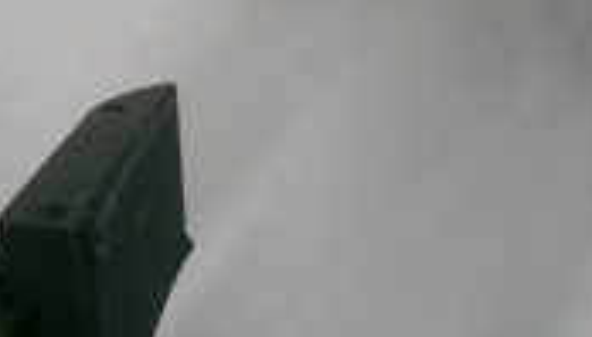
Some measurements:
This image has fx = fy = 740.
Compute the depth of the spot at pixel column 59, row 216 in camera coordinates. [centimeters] 7.4 cm
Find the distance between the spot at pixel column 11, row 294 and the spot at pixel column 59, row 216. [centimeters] 0.9 cm
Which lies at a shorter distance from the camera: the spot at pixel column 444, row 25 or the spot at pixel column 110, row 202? the spot at pixel column 110, row 202
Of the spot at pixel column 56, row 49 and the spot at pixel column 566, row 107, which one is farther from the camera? the spot at pixel column 566, row 107
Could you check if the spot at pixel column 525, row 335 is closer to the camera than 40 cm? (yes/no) yes
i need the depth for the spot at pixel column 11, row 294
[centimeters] 7.4 cm
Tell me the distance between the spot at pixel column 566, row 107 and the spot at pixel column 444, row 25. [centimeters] 4.8 cm
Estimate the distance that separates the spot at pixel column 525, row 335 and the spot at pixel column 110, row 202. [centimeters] 14.8 cm
